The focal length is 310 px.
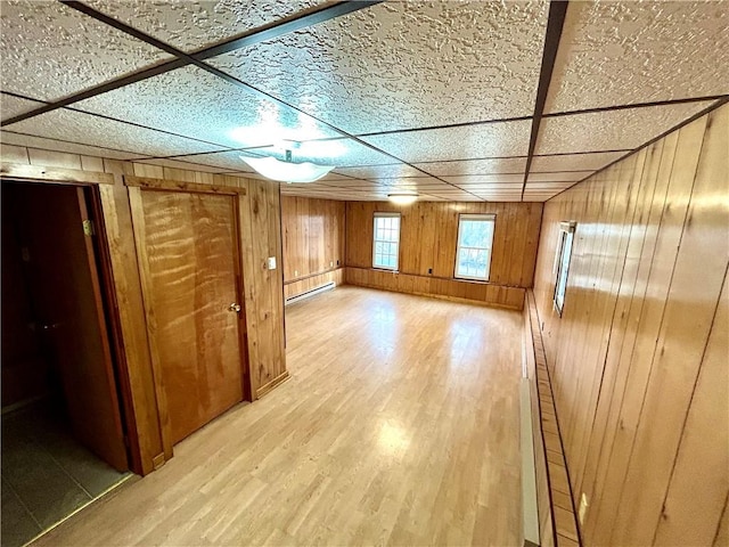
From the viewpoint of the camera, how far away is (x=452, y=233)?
6.48m

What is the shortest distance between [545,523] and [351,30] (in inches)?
88.0

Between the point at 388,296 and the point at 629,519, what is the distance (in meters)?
5.93

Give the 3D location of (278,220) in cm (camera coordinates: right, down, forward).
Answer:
(-87, -53, 307)

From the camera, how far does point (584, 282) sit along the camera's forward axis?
6.28 feet

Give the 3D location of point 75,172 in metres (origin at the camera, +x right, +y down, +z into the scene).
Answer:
(-1.56, -0.55, 1.65)

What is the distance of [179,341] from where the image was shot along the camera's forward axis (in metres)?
2.36

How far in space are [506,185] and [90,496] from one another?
4.00 metres

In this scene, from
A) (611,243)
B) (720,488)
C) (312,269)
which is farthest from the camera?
(312,269)

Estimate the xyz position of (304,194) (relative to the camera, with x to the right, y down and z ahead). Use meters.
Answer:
(-1.03, -1.36, 5.25)

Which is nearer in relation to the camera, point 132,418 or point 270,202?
point 132,418

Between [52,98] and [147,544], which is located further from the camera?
[147,544]

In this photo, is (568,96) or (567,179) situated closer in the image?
(568,96)

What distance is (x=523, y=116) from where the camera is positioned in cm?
89

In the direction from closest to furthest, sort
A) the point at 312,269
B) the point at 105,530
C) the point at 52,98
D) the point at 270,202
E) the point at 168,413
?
the point at 52,98 → the point at 105,530 → the point at 168,413 → the point at 270,202 → the point at 312,269

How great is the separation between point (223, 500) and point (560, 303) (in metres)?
2.98

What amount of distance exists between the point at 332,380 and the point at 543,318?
264cm

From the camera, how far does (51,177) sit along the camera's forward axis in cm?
157

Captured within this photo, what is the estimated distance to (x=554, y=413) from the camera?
7.14 ft

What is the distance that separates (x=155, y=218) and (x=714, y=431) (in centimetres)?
270

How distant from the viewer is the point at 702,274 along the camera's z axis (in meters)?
0.74

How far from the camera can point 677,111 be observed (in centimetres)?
80

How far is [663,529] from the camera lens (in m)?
0.75
